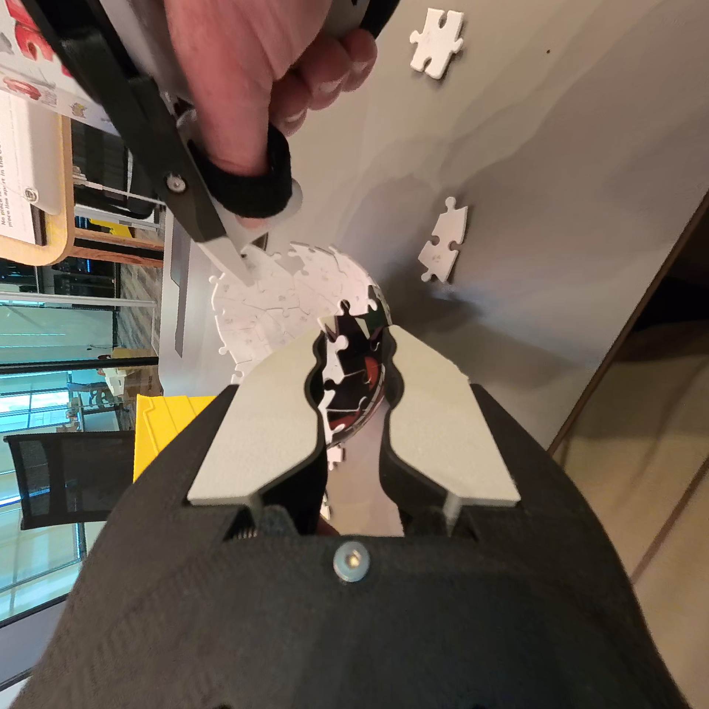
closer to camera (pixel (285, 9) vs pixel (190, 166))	pixel (285, 9)
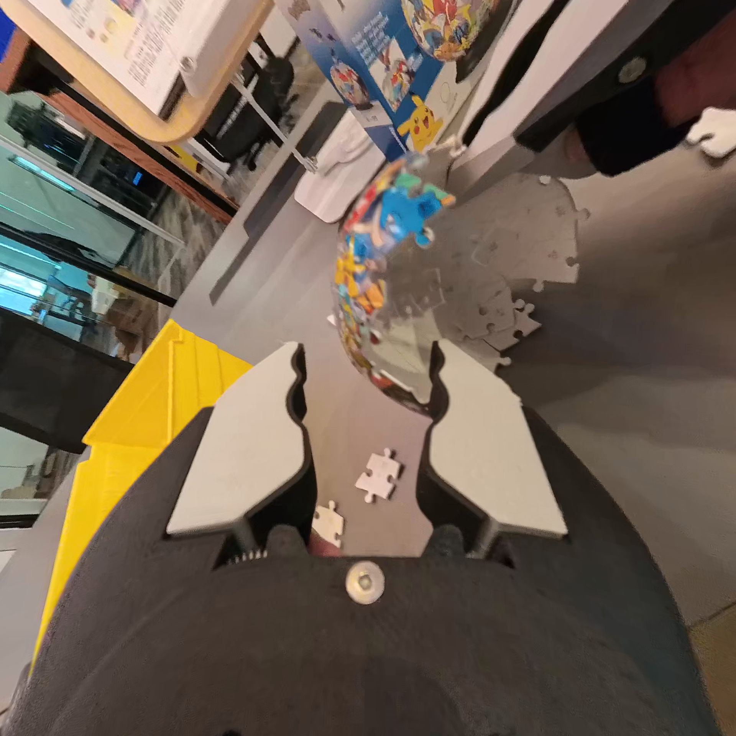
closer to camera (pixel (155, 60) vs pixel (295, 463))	pixel (295, 463)
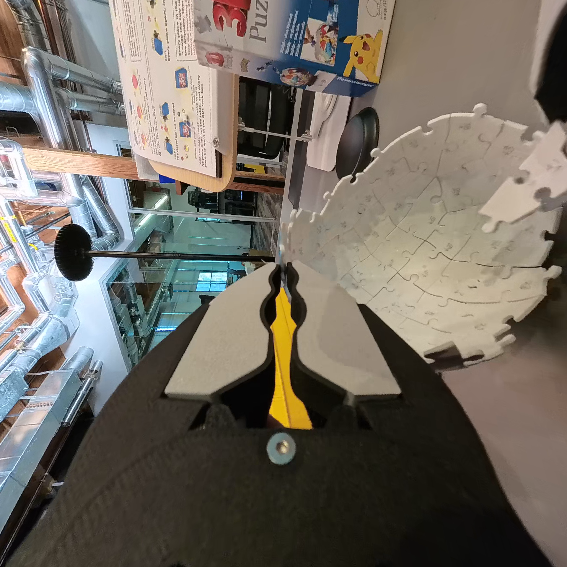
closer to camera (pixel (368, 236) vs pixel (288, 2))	pixel (368, 236)
